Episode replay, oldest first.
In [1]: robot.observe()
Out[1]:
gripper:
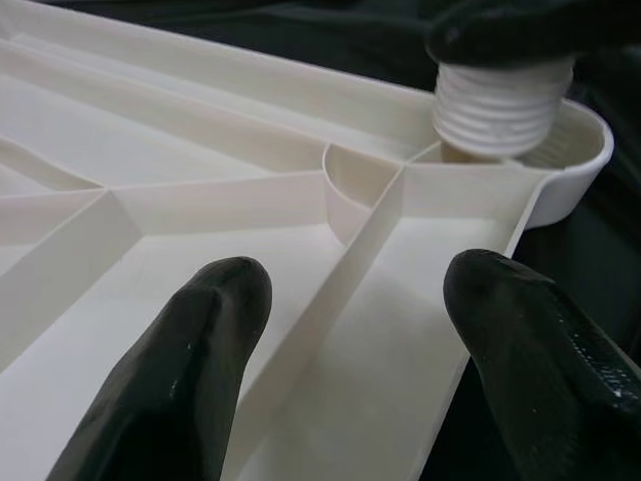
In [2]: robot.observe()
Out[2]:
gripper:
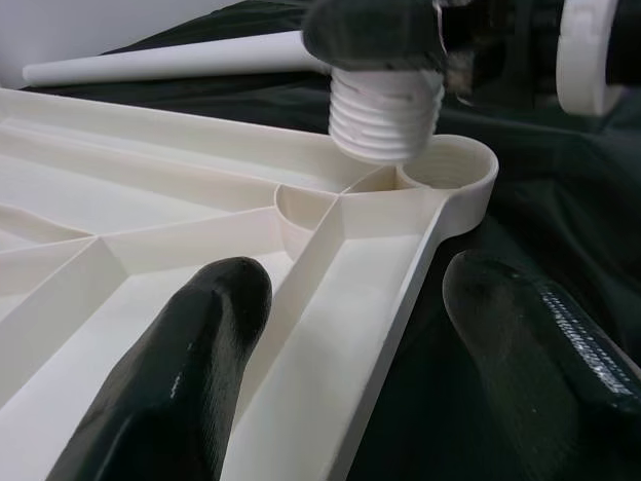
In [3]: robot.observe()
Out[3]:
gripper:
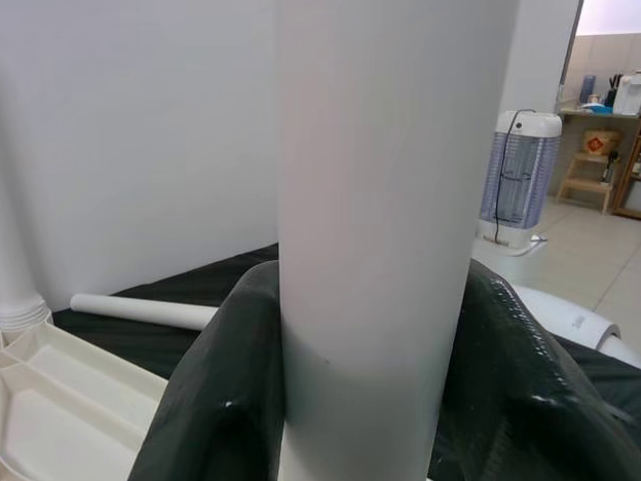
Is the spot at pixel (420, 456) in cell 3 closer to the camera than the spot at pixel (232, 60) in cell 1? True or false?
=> True
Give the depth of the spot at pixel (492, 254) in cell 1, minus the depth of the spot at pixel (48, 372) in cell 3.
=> -345 millimeters
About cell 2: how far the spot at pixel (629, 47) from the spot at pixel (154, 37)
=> 553 millimeters
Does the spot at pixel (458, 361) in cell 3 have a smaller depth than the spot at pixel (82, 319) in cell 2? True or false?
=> True
